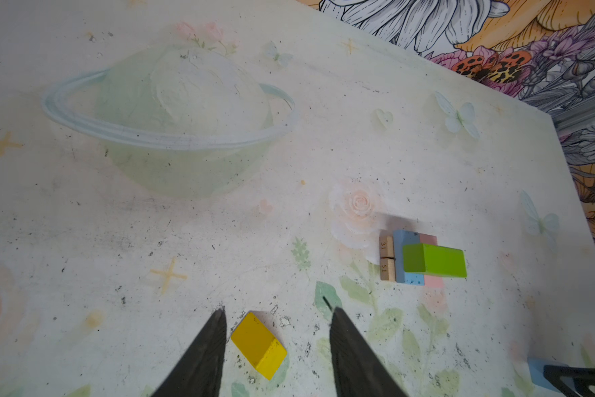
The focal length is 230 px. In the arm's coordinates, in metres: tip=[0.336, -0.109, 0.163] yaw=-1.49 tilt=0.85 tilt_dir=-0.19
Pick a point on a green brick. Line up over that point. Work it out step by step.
Green brick: at (425, 258)
Spot straight below the gripper: (233, 300)
Error right in the image ≈ 0.195 m
Error up in the image ≈ 0.038 m
Image right, in the arm's axes = (cos(yaw), sin(yaw)) = (cos(-1.49), sin(-1.49)) = (0.081, -0.997)
Image up, in the arm's axes = (-sin(yaw), cos(yaw)) = (0.997, 0.081)
Move = error right × image right + error up × image up = 0.195 × (0.081, -0.997) + 0.038 × (0.997, 0.081) = (0.054, -0.191) m
New position = tip + move = (0.336, -0.109) + (0.054, -0.191) = (0.390, -0.300) m
Length of the move = √(0.054² + (-0.191)²) = 0.198 m
Lined up already (within 0.02 m)? 0.198 ≥ 0.02, so no
